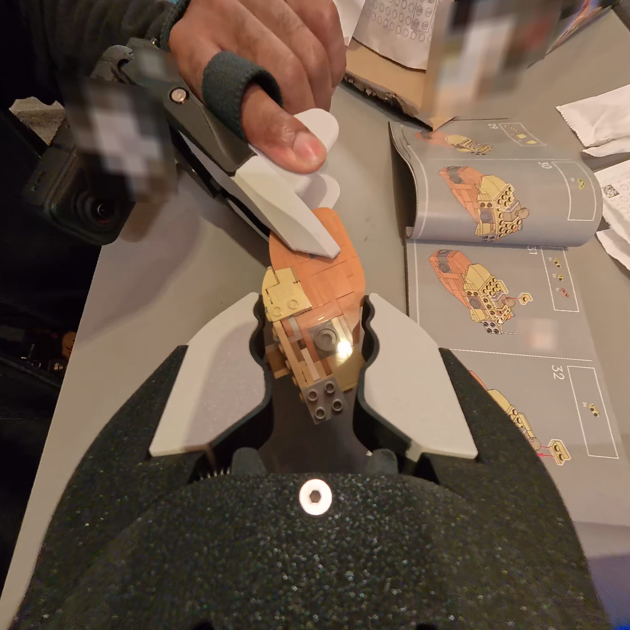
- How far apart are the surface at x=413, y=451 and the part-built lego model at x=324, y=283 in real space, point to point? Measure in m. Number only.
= 0.085
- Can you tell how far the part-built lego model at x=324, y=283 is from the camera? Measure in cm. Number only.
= 13.1
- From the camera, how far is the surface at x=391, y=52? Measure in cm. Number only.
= 29.1
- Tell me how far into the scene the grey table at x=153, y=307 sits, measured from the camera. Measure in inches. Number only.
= 8.0
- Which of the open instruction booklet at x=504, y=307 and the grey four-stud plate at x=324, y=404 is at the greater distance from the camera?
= open instruction booklet
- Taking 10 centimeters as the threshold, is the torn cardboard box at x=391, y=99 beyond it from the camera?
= Yes
